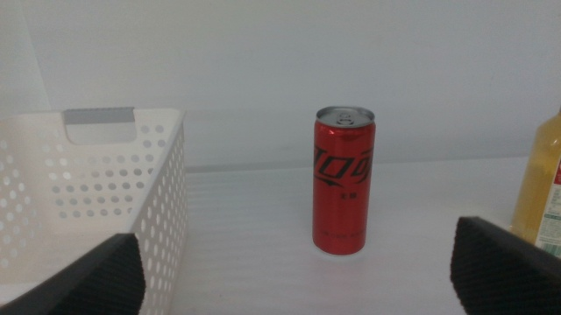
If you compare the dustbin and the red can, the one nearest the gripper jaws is the red can.
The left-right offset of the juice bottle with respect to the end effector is 238 millimetres right.
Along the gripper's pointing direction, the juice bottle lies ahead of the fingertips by 227 millimetres.
